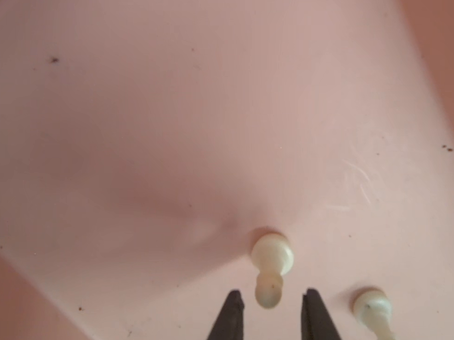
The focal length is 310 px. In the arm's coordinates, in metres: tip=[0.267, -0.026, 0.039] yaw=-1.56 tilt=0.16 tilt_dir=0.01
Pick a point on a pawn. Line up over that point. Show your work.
Pawn: at (271, 250)
Where the gripper would land: (265, 298)
Gap right in the image ≈ 0.002 m
Gap up in the image ≈ 0.007 m
Image right, in the arm's axes = (cos(yaw), sin(yaw)) = (cos(-1.56), sin(-1.56)) = (0.011, -1.000)
Image up, in the arm's axes = (-sin(yaw), cos(yaw)) = (1.000, 0.011)
Move = gap right × image right + gap up × image up = 0.002 × (0.011, -1.000) + 0.007 × (1.000, 0.011) = (0.007, -0.002) m
Goal = tip + move = (0.267, -0.026) + (0.007, -0.002) = (0.274, -0.028) m
Distance to move = √(0.007² + (-0.002)²) = 0.007 m
Lined up to begin with (within 0.02 m)? 0.007 < 0.02, so yes
